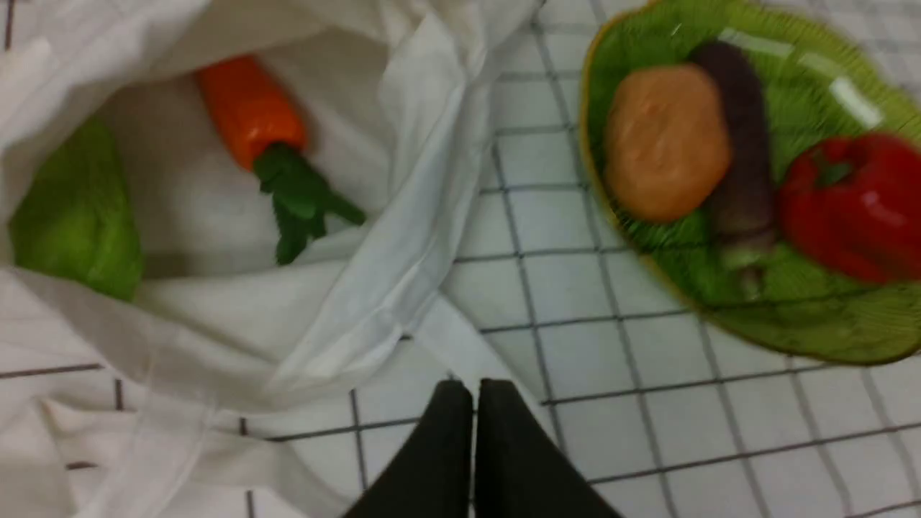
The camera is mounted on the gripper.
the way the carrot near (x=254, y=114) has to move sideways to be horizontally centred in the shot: right.
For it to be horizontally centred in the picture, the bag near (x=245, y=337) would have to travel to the right.
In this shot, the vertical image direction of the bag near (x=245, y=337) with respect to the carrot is down.
